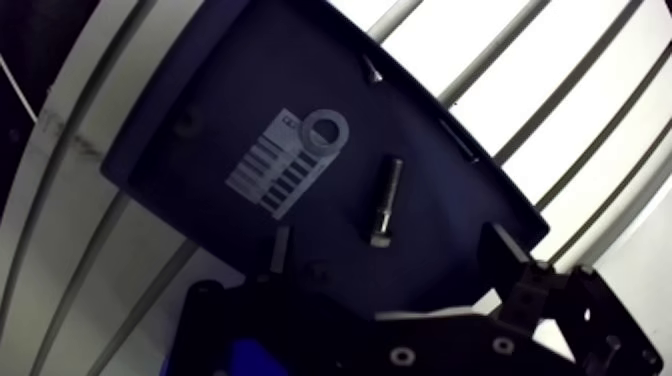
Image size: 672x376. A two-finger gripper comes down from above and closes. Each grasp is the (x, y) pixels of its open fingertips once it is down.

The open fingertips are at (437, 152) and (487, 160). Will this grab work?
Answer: No

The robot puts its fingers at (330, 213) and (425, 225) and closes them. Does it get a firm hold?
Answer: Yes

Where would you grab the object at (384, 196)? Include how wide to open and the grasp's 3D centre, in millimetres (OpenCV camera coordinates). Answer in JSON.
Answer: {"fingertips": [[358, 191], [412, 202]], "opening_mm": 30, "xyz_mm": [33, 3, 198]}

